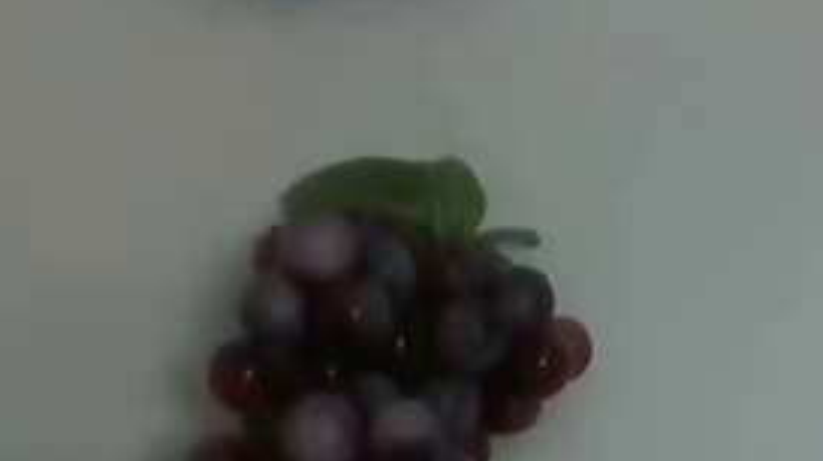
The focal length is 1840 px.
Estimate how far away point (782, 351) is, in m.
0.51
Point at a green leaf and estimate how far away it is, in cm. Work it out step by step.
Pixel: (438, 197)
Endpoints: (284, 200), (483, 200)
Apparent size = 483 - 284 = 199 px
Actual size ≈ 5.6 cm
Distance = focal length · actual size / apparent size = 1840 · 5.6 / 199 = 51.8 cm
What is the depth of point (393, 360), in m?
0.45
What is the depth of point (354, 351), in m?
0.44
